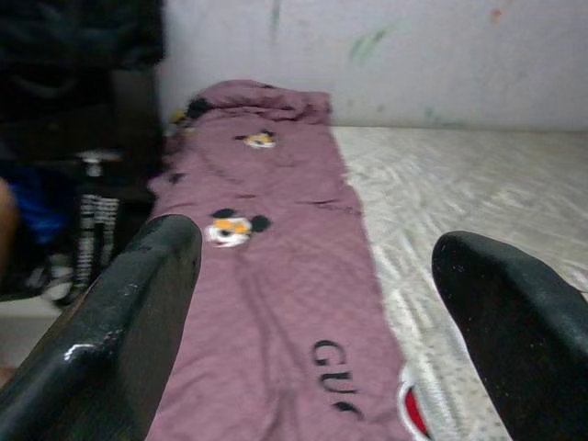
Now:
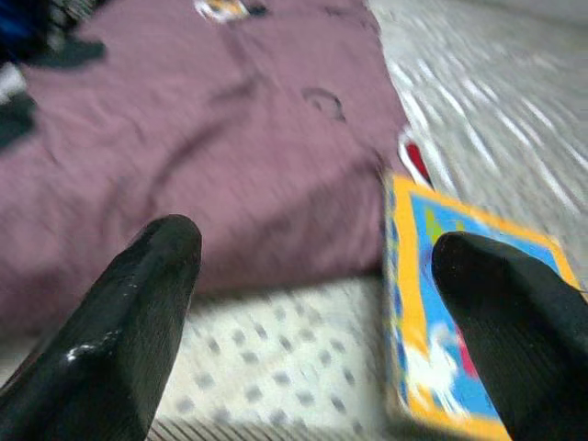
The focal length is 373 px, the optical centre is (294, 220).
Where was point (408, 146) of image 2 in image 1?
[405, 398]
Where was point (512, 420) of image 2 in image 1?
on the gripper
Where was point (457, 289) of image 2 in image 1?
on the gripper
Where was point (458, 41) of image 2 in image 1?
[431, 193]
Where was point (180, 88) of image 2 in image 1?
[214, 376]
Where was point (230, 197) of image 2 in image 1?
out of view
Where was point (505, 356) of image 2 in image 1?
on the gripper
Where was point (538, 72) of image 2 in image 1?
[506, 215]
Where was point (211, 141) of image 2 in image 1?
out of view
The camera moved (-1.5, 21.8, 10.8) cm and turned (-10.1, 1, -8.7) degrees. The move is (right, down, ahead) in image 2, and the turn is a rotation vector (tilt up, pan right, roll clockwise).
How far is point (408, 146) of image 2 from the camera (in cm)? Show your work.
In image 1: (405, 398)
Lens distortion: small
Corrected for the turn = (405, 398) rotated by (10.1, -1, 8.7) degrees = (369, 335)
Shift in y = 335 − 146 = 189 px
Pixels from centre = 335 − 220 = 115 px
Depth = (focal length × move down − pixels from centre × move ahead) ÷ shift = (373 × 21.8 − 115 × 10.8) ÷ 189 = (8131.4 − 1242) ÷ 189 = 6889.4 ÷ 189 = 36.5 cm
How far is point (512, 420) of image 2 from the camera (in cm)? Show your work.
In image 1: it moves with the camera, so can't triangulate
Depth by eye ≈ 7.2 cm
